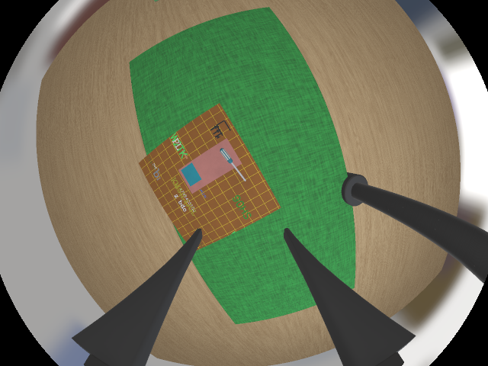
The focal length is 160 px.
In the tool frame, the screwdriver at <229, 161> is offset from the fingertips by 1.2 inches to the left, 1.8 inches up and 10.7 inches forward.
In the wrist camera frame, the gripper points at the spot at <269, 112> by going up.
The side of the gripper that the spot at <171, 197> is on is the left.
Depth aside, aligning with the spot at <222, 113> needs a move of 2.0 inches to the left and 6.5 inches up.
The gripper's remaining advance to be level with the spot at <171, 197> is 11.4 inches.
